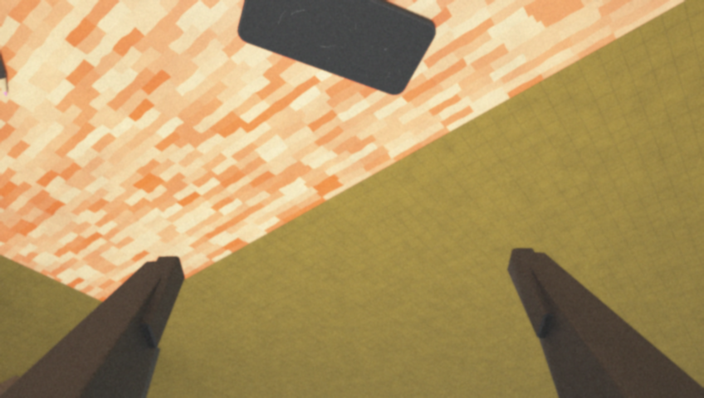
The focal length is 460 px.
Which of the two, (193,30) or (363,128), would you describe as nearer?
(193,30)

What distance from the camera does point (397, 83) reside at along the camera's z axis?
394 mm

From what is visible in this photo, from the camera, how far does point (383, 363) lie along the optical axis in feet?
7.524

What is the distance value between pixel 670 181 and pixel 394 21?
141.3 cm

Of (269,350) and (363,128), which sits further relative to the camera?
(269,350)

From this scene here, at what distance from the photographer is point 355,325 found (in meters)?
2.019

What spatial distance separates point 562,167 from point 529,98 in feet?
0.952

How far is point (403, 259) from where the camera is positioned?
167.8 centimetres

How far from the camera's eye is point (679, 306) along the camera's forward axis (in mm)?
1932

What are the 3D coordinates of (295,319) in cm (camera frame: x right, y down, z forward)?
(-24.4, 51.7, 197.8)

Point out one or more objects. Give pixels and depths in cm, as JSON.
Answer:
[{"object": "phone", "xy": [342, 37], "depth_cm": 36.4}]

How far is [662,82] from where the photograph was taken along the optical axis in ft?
3.807

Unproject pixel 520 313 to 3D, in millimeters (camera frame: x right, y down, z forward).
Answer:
(718, 489, 1963)

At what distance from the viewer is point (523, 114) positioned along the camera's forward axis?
122.5 centimetres

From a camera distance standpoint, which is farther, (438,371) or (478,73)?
(438,371)

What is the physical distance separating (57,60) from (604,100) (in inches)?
48.08

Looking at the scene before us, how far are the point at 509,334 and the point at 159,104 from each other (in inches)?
79.54

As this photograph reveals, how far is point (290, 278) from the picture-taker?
175.7cm
